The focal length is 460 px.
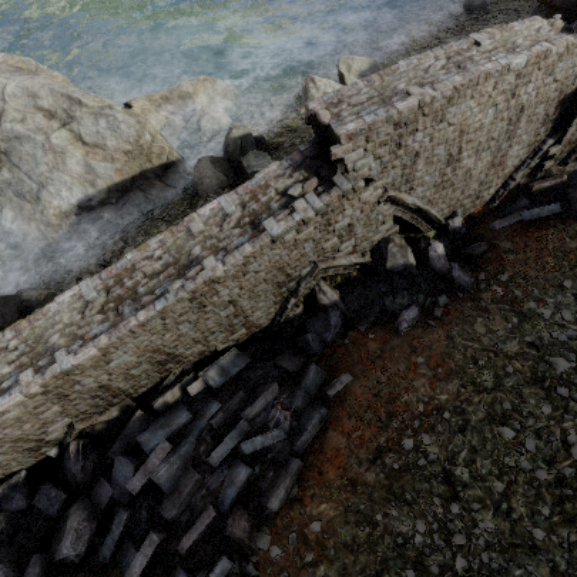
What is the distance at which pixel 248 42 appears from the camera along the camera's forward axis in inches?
691

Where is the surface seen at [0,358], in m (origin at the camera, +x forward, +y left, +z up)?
(5.71, 3.42, -0.84)

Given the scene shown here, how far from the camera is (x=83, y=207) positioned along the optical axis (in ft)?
35.7

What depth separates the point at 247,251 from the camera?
5.66 metres

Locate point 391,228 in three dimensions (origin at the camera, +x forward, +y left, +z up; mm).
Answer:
(7317, -1690, 968)

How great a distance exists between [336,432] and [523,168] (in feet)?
18.0

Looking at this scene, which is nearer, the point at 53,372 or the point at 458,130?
the point at 53,372

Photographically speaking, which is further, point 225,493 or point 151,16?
point 151,16

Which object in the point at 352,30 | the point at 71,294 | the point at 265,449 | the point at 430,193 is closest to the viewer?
the point at 71,294

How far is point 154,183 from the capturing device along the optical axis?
11.2 metres

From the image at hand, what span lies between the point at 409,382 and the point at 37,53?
61.8 feet

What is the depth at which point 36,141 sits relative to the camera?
10.8 m

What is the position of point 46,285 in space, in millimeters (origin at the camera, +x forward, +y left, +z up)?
(10090, 5107, 52)

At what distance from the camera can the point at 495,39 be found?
6295 mm

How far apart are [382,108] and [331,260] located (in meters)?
2.29

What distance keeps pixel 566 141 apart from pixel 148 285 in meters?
7.19

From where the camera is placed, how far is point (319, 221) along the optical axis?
6018 millimetres

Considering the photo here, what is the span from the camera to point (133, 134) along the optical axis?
10536 mm

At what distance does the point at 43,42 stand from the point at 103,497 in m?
18.4

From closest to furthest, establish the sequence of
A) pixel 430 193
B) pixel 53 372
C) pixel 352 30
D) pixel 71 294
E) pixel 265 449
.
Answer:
pixel 53 372 → pixel 71 294 → pixel 265 449 → pixel 430 193 → pixel 352 30

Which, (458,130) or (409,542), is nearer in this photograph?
(409,542)

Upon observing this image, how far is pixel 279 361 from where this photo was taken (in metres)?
7.09

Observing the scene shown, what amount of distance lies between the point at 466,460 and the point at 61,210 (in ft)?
32.5
